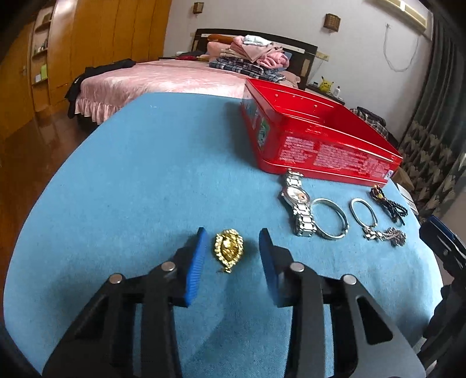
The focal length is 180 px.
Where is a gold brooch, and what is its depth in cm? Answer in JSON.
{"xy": [228, 249], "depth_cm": 11.4}
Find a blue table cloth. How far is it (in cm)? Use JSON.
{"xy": [139, 180], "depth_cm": 15.1}
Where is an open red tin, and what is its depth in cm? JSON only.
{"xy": [314, 136], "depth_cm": 16.1}
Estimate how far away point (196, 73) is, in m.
0.904
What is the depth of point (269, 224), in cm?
14.3
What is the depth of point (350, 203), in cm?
18.0
